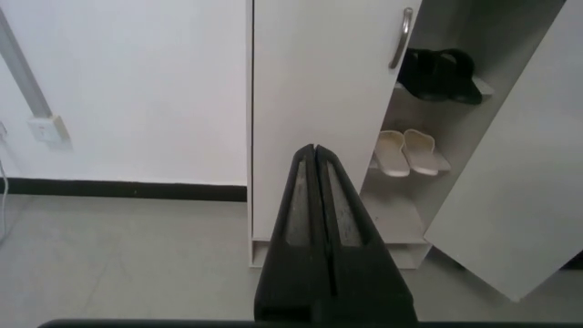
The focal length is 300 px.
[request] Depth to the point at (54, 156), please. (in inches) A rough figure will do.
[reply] Approximately 24 inches.
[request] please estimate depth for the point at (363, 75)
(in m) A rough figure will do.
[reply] Approximately 0.33 meters.
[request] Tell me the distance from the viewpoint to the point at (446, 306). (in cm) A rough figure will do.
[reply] Approximately 57 centimeters.
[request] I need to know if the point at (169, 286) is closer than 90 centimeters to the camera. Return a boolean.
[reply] True
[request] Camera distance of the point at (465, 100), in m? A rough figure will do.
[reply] Approximately 0.36 meters.
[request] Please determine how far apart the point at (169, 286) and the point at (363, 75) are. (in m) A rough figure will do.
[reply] Approximately 0.48 meters.
